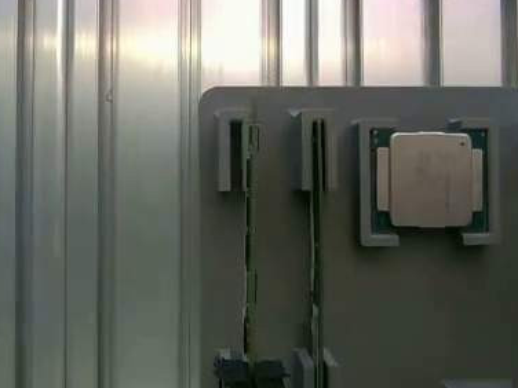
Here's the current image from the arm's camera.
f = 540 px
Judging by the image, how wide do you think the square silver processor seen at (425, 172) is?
The square silver processor seen at (425, 172): about 4.5 cm.
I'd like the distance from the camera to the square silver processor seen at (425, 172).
It's roughly 24.4 cm from the lens.
